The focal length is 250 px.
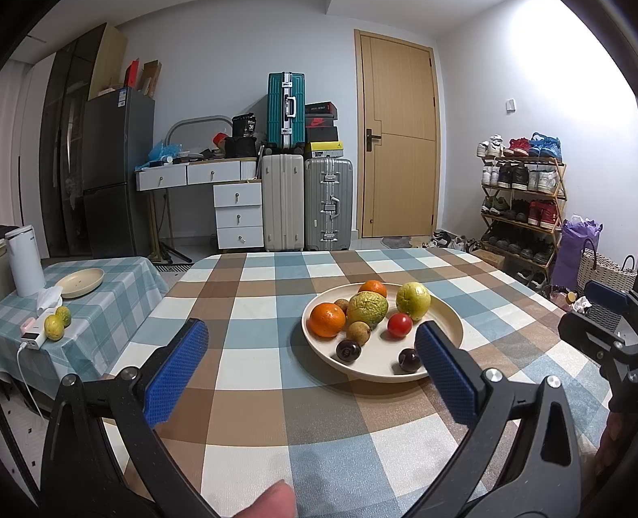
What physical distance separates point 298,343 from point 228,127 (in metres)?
2.126

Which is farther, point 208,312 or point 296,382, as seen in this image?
point 208,312

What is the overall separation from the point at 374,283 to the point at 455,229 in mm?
2432

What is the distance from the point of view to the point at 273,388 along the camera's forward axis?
21.2 cm

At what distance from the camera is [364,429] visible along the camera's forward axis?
16.8 centimetres

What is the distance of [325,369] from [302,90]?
1853 mm

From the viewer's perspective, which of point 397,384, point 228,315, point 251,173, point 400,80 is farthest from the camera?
point 400,80

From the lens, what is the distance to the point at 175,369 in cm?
7.6

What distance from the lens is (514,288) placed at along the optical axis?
1.284 ft

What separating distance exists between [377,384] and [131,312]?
2.430 feet

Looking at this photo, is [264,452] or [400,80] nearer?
[264,452]

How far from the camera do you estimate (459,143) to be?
204.6 centimetres

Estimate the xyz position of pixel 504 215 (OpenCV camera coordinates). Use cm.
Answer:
(129.6, -28.7, 137.0)

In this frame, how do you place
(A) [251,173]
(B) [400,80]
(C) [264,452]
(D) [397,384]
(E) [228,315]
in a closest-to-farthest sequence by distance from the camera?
(C) [264,452]
(D) [397,384]
(E) [228,315]
(A) [251,173]
(B) [400,80]

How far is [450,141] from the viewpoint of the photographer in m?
2.179

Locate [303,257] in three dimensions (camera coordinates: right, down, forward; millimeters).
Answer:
(-36, -4, 569)

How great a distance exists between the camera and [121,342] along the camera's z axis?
502mm

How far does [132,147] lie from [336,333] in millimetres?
2068

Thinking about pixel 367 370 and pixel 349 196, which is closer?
pixel 367 370

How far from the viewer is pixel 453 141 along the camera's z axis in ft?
6.973

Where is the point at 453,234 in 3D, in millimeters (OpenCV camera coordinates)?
(1430, -248, 2363)

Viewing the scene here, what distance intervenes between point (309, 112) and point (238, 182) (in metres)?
0.792

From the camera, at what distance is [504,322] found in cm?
29.2
